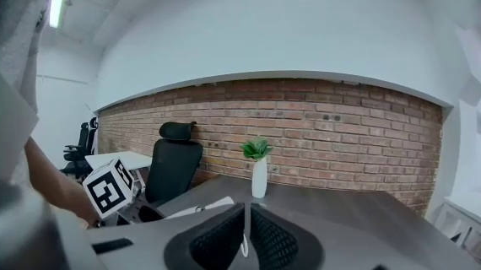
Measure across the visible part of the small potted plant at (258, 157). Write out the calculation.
True size: about 24.7 cm
Endpoints: (254, 139), (266, 187)
Size in the image = sqrt((266 - 254)^2 + (187 - 139)^2) = 49 px
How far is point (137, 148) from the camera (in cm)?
129.7
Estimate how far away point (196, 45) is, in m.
0.806
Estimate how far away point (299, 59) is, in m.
0.597
